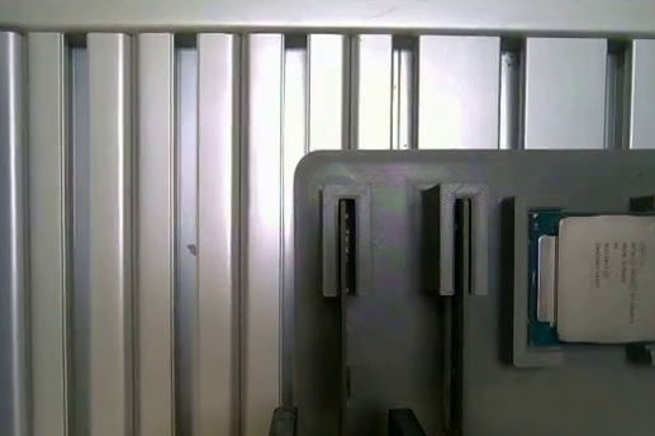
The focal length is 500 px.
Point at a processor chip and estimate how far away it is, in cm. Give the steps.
Position in the image: (613, 257)
Endpoints: (613, 216), (613, 342)
Span in the image = 342 - 216 = 126 px
Physical span ~ 4.2 cm
Depth = focal length * physical span / span in the image = 500 * 4.2 / 126 = 16.7 cm
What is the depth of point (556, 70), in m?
0.18
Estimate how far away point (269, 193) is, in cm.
18.5
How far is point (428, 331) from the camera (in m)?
0.18
